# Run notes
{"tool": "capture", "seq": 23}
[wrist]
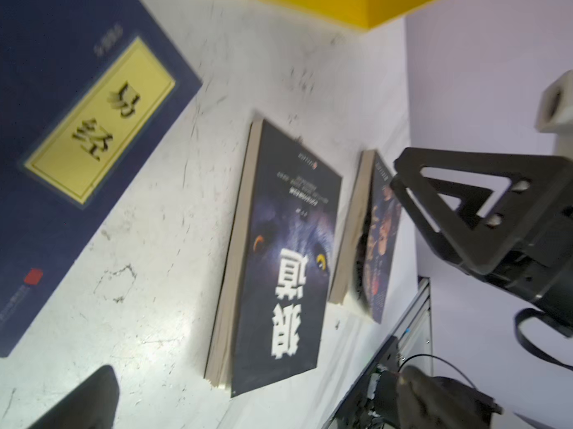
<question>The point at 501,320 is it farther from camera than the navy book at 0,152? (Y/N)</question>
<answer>Y.</answer>
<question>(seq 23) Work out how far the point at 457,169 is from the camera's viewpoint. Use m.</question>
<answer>The camera is 0.181 m from the point at 457,169.</answer>
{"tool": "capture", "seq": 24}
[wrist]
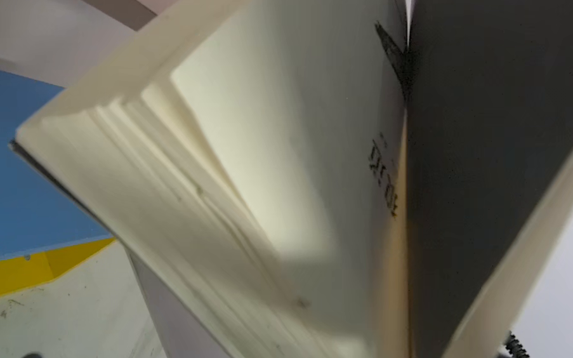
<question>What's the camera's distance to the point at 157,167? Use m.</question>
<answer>I'd say 0.070 m.</answer>
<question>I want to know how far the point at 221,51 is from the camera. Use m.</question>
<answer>It's roughly 0.073 m from the lens.</answer>
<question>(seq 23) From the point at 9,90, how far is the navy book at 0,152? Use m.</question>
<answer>~0.027 m</answer>
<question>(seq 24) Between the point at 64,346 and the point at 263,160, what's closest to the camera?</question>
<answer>The point at 263,160 is nearer the lens.</answer>
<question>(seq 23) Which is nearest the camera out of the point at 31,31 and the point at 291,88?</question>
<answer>The point at 31,31 is closest.</answer>
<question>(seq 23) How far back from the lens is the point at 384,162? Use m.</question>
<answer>Approximately 0.437 m.</answer>
